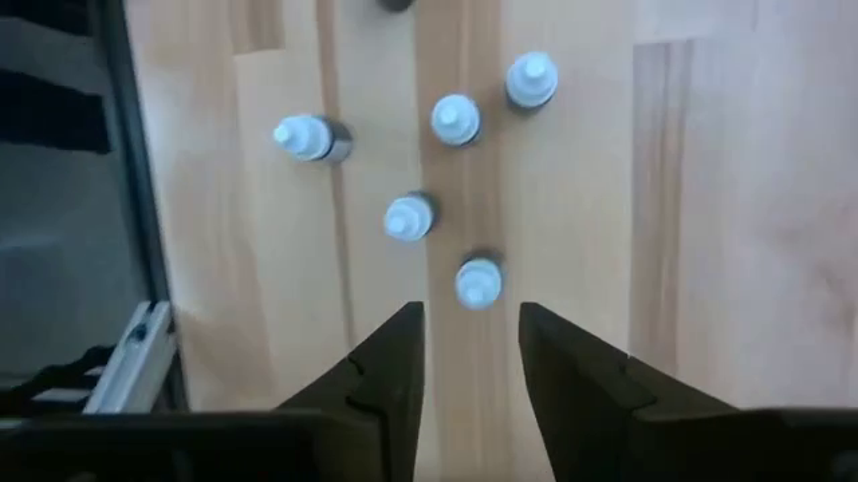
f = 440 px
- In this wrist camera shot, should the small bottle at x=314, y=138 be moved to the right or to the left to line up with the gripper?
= right
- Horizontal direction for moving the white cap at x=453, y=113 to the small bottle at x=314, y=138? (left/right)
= left
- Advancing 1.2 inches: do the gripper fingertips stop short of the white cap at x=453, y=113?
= Yes.
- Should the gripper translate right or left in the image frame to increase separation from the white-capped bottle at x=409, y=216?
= right
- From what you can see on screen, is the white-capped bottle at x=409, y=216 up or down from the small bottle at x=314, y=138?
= down
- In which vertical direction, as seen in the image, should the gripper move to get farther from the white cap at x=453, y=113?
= down
